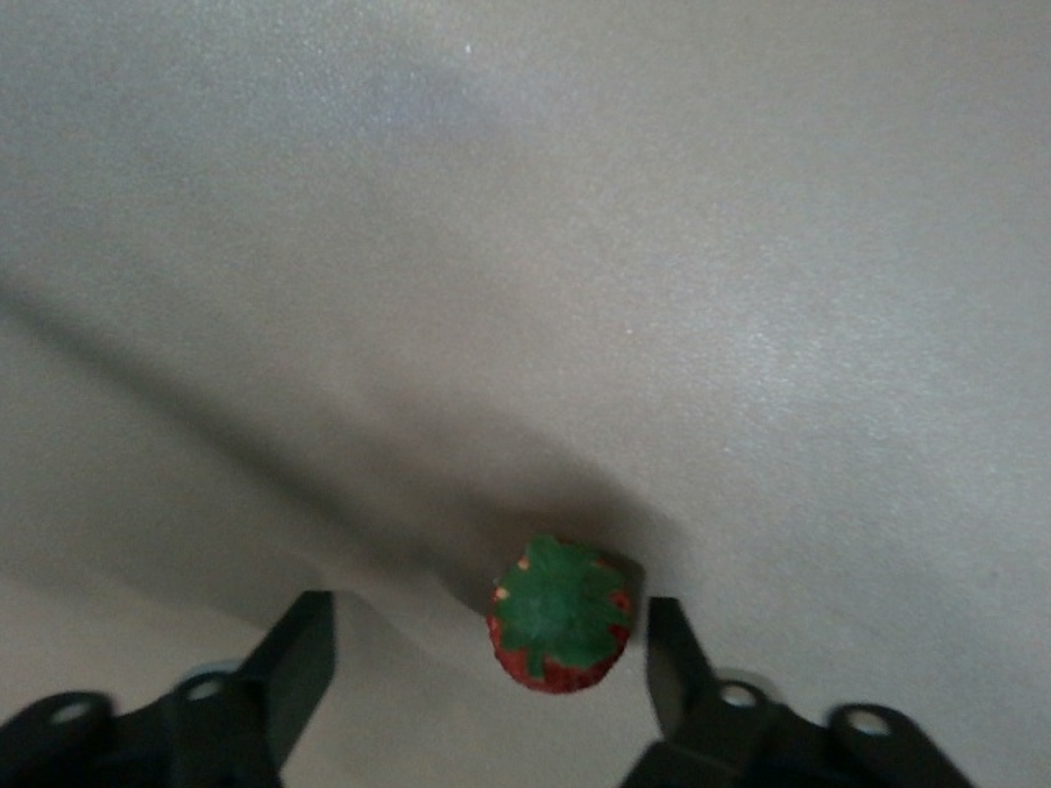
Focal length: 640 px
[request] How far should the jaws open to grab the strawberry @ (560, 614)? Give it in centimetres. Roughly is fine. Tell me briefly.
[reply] Measured across, the strawberry @ (560, 614) comes to 3 centimetres.
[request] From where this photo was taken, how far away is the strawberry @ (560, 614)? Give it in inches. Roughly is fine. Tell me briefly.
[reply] The strawberry @ (560, 614) sits 5 inches from the camera.
